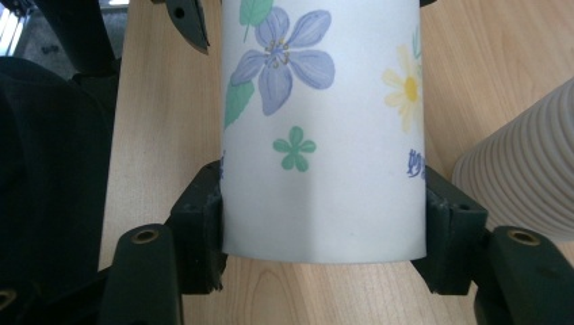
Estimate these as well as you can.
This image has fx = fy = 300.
pixel <127, 22> or pixel <192, 127> in front	pixel <192, 127>
pixel <344, 159> z-depth (m)	0.06
pixel <77, 255> z-depth (m)	0.22
